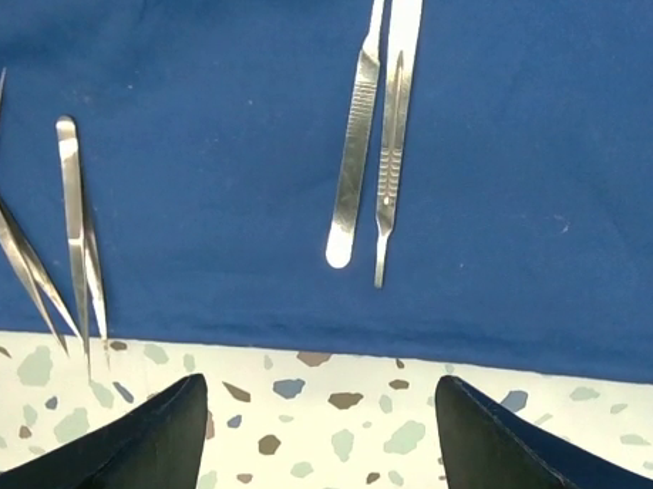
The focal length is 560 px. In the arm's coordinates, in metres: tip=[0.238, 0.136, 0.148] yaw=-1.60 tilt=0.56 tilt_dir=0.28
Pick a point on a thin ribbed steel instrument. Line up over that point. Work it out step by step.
Thin ribbed steel instrument: pixel (397, 86)
Going straight down, the gripper lands at: (372, 269)
Offset right in the picture ≈ 0.009 m
Offset up in the picture ≈ 0.081 m
Picture right, in the arm's axes = (cos(yaw), sin(yaw)) = (cos(-1.60), sin(-1.60)) = (-0.029, -1.000)
Picture up, in the arm's axes = (-sin(yaw), cos(yaw)) = (1.000, -0.029)
Move = offset right * picture right + offset up * picture up = 0.009 * (-0.029, -1.000) + 0.081 * (1.000, -0.029) = (0.081, -0.011) m
Target = tip + move = (0.238, 0.136) + (0.081, -0.011) = (0.319, 0.125) m
Distance to move = sqrt(0.081^2 + (-0.011)^2) = 0.082 m
Lined up to begin with (within 0.02 m)? 0.082 >= 0.02, so no
